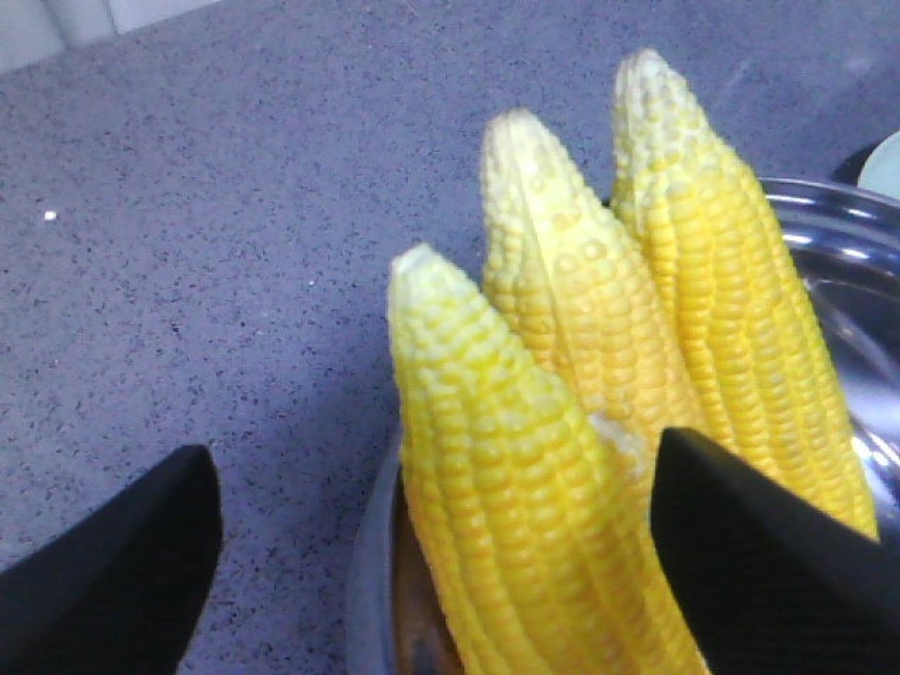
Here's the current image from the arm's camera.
the corn at column 532, row 535 side relative to gripper (left/right)	Right.
the corn at column 532, row 535 depth from viewpoint	126 mm.
